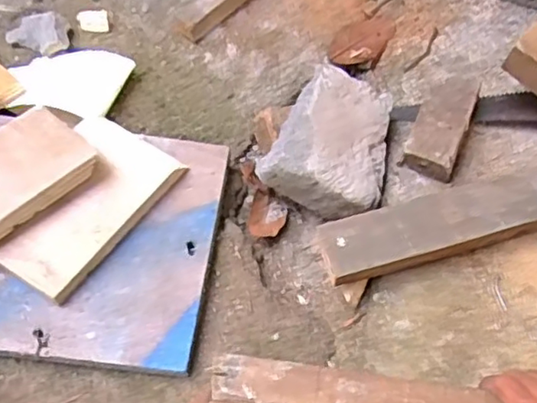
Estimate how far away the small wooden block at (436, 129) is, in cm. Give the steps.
Opposite edges: (459, 77), (424, 175)
True size: about 11.1 cm
Size in pixels = sqrt((459 - 424)^2 + (175 - 77)^2) = 104 px
Focal length: about 600 px
Depth = focal length * true size / size in pixels = 600 * 11.1 / 104 = 64.0 cm
